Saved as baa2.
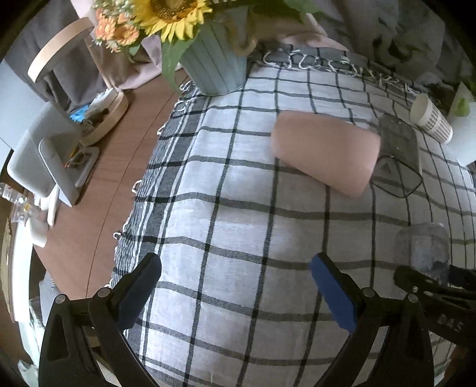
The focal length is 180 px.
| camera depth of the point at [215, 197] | 203mm. |
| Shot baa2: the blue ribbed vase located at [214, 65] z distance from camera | 218mm. |
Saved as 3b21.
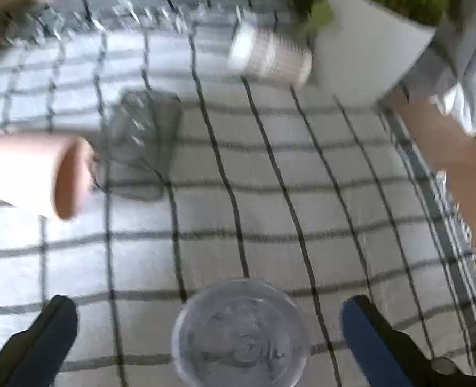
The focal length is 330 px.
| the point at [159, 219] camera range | 282mm. |
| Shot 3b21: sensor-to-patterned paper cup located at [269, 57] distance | 353mm. |
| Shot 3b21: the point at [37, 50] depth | 364mm. |
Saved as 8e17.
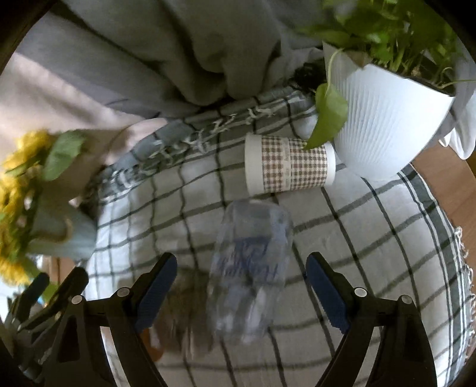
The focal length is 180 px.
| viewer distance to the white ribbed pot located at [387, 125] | 102mm. |
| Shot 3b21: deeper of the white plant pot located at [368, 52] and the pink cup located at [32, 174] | The white plant pot. |
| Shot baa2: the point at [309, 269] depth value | 158mm. |
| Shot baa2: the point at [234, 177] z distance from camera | 209mm. |
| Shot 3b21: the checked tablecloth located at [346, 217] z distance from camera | 321mm. |
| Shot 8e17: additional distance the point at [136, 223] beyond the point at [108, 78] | 116mm. |
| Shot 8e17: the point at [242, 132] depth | 271mm. |
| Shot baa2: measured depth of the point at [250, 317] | 150mm. |
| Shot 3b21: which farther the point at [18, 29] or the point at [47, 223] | The point at [18, 29]. |
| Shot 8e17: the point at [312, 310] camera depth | 154mm. |
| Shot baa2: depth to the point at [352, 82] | 249mm. |
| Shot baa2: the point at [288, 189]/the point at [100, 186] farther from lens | The point at [100, 186]. |
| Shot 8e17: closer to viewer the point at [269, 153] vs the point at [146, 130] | The point at [269, 153]. |
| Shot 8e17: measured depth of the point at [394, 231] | 154mm. |
